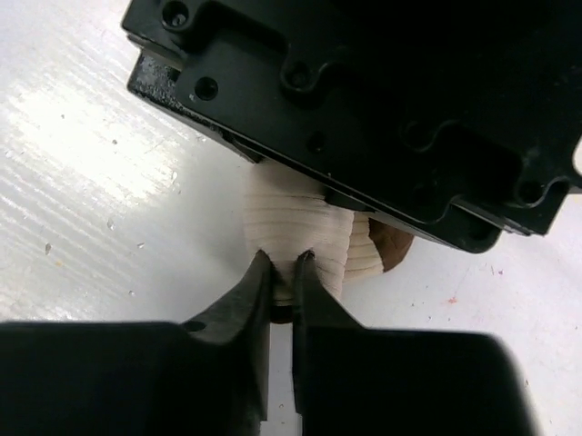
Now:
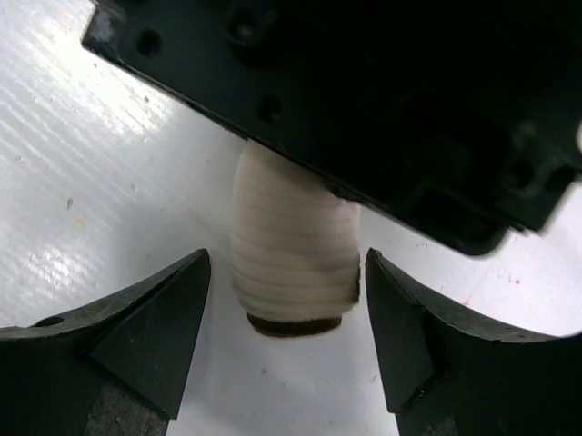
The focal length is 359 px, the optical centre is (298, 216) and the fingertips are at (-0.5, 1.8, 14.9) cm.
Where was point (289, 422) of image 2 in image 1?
out of view
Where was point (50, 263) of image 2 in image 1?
[32, 311]
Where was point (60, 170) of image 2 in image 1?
[36, 218]
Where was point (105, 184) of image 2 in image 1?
[81, 226]
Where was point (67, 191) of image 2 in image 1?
[45, 237]
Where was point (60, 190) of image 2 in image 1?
[37, 237]
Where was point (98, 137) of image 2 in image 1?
[70, 182]
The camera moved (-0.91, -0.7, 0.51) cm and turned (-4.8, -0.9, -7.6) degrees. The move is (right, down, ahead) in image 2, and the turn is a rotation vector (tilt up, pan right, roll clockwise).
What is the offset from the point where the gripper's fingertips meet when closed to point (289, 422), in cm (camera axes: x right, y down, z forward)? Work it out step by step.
Same point in image 1: out of view, so can't triangulate
Depth by eye ~ 16.6 cm
Right of the camera ~ -0.4 cm
Down from the camera ~ 9.7 cm
Offset = (right, down, depth) - fingertips = (-0.4, 9.7, 16.6) - (-0.5, 1.8, 14.9) = (0.1, 7.9, 1.7) cm
Would the fingertips close on that exact spot? no
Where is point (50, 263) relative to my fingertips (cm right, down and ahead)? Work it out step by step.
Same point in image 1: (32, 311)
Lens distortion: small
Corrected for the turn = (32, 311) rotated by (4.8, 0.9, 7.6) degrees = (36, 244)
Parallax in y = 244 - 263 = -19 px
Pixels from centre = 244 - 216 = 28 px
Depth = (focal length * move down - pixels from centre * move ahead) / parallax = (359 * (-0.7) - 28 * 0.51) / (-19) = (-251.3 - 14.28) / (-19) = -265.58 / (-19) = 14.0 cm
Right of the camera = (x - centre x) * depth / focal length = (50 - 298) * 14.0 / 359 = -9.7 cm
Down from the camera = (y - centre y) * depth / focal length = (263 - 216) * 14.0 / 359 = 1.8 cm
Offset = (right, down, depth) - fingertips = (-9.7, 1.8, 14.0) - (-0.5, 1.8, 14.9) = (-9.2, 0.0, -0.9) cm
Would the fingertips close on that exact spot? no
